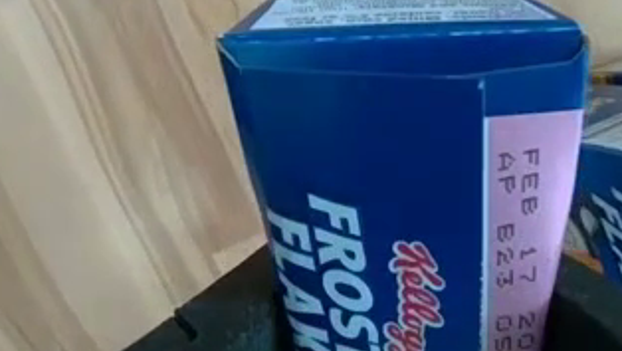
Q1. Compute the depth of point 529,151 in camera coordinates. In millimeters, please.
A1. 69 mm

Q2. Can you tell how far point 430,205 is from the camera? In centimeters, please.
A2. 7 cm

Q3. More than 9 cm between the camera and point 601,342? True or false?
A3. false

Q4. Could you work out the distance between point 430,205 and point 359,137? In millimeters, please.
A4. 11 mm

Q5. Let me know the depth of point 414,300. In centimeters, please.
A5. 8 cm

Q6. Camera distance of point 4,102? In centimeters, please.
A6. 34 cm

